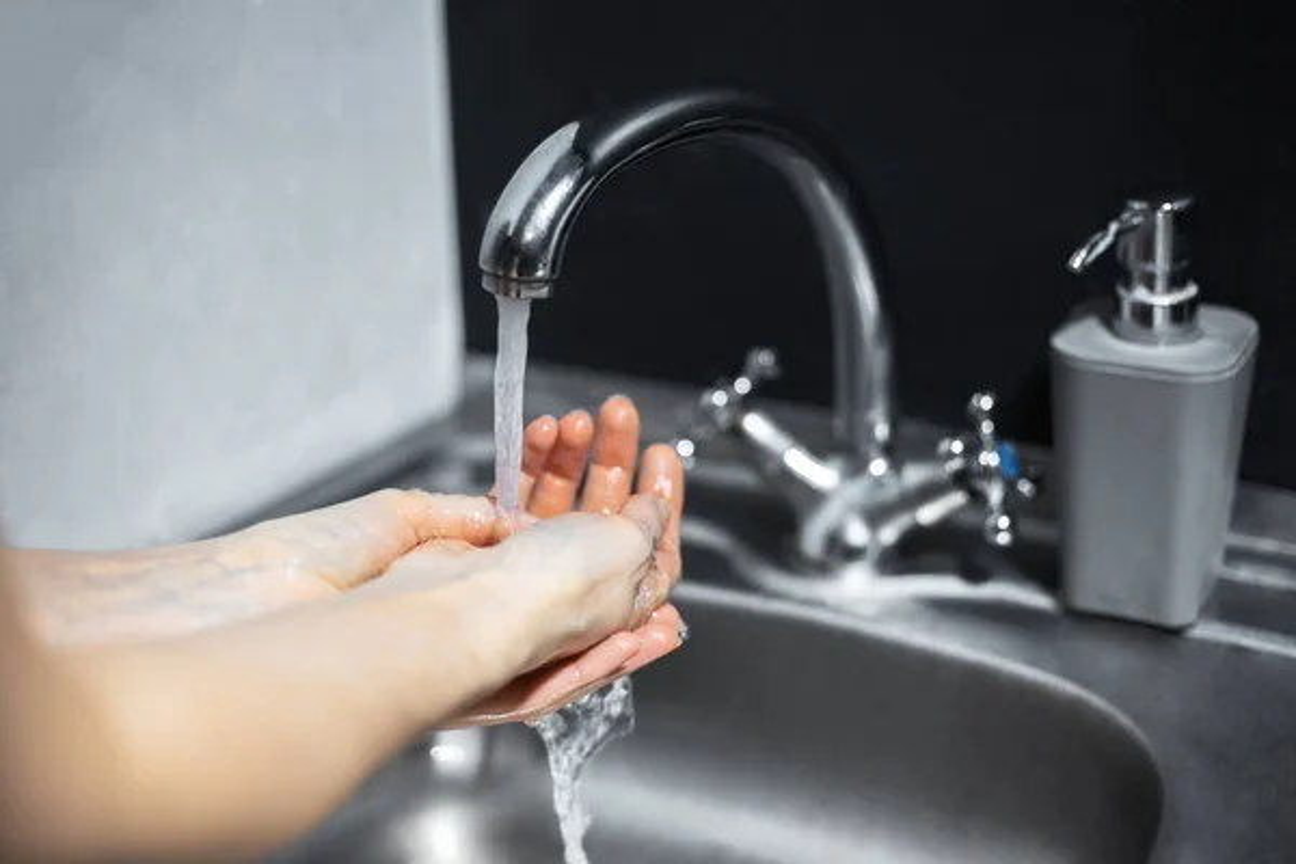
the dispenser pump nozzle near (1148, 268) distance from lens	1.029 metres
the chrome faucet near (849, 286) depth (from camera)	1.083 metres
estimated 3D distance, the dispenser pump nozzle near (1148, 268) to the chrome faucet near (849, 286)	0.126 metres
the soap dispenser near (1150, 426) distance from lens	1.022 metres
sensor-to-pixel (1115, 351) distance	1.027 metres
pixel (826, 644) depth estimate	1.098 metres
